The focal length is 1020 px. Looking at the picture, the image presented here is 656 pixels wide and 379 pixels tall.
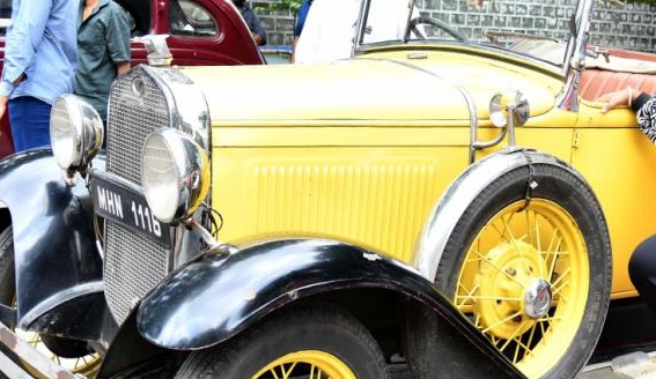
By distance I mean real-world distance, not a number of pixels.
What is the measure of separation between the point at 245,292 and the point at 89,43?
355 cm

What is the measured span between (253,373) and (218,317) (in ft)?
0.77

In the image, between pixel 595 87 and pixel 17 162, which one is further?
pixel 595 87

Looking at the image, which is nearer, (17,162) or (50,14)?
(17,162)

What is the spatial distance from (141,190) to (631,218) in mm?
1942

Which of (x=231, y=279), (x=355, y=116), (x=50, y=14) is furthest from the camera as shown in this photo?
(x=50, y=14)

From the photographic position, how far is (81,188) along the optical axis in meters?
3.73

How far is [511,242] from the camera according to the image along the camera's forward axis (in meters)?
3.49

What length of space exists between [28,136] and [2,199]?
2.03m

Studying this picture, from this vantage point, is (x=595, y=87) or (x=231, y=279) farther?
(x=595, y=87)

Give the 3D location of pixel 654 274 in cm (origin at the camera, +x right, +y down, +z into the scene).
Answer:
(110, 29, 350)

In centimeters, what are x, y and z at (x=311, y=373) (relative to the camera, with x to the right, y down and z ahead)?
(-5, 51, 280)

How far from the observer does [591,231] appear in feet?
11.7

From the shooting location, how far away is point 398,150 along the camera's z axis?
329 cm

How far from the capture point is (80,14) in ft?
18.6

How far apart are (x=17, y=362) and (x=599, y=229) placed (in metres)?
1.99

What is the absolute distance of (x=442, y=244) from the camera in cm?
313

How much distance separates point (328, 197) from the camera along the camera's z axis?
319 cm

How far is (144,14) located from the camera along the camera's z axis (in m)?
6.92

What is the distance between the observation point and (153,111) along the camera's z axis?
3103 millimetres

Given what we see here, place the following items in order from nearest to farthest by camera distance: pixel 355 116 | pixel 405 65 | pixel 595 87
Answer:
pixel 355 116 → pixel 405 65 → pixel 595 87

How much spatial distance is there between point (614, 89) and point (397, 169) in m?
1.73

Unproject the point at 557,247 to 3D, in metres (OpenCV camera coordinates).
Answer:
(0.80, 0.21, 3.63)
